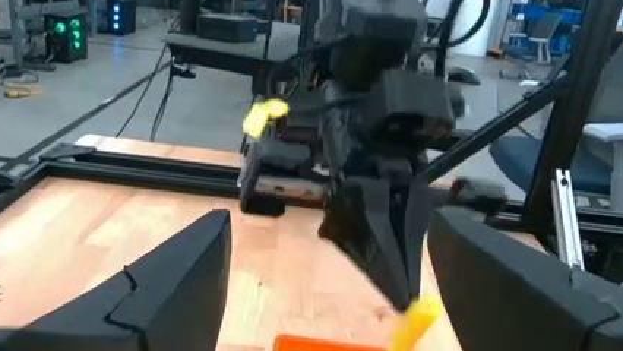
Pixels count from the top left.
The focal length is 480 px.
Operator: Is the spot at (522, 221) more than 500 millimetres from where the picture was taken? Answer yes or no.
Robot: Yes
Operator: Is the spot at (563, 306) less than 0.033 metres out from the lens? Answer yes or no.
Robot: No
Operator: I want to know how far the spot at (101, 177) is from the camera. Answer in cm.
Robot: Its depth is about 68.5 centimetres.
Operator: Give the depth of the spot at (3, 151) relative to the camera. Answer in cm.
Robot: Its depth is about 257.0 centimetres.
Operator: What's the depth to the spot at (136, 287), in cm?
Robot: Estimated at 6.8 centimetres.
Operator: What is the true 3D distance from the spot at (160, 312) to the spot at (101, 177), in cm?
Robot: roughly 68.6 centimetres
